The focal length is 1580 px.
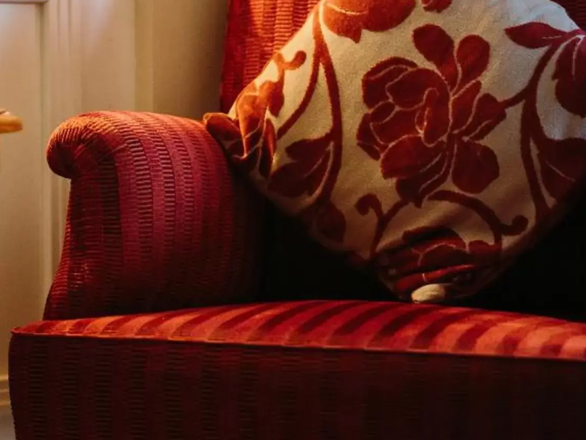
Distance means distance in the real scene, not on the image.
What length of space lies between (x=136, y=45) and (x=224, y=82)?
16 centimetres

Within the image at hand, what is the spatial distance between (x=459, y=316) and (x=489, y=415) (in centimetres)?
20

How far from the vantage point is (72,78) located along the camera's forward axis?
2153mm

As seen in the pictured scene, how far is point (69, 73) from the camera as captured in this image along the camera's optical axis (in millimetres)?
2149

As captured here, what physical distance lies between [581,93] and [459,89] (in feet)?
0.45

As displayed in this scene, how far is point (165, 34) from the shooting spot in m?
2.22

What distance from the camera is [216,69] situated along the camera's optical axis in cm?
229

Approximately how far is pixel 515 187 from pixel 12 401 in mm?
623

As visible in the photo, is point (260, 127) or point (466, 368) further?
point (260, 127)

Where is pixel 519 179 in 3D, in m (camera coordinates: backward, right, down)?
(-1.83, 0.25, -0.05)

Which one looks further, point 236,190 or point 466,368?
point 236,190

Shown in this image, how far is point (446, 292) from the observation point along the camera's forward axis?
6.08 ft

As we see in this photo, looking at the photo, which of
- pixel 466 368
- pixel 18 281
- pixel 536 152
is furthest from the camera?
pixel 18 281

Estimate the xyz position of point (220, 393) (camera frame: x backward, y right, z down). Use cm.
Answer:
(-159, -7, 17)

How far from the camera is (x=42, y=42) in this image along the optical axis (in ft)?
7.03

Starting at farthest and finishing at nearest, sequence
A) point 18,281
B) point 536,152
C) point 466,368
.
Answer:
point 18,281
point 536,152
point 466,368

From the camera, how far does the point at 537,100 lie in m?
1.83

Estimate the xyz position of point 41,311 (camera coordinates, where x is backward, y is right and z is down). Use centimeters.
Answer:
(-219, -35, 13)

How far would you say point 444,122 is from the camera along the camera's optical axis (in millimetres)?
1866

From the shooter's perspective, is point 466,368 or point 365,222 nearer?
point 466,368

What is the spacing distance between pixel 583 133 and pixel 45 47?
2.44ft

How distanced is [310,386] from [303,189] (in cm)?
41

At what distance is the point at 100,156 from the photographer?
5.64ft
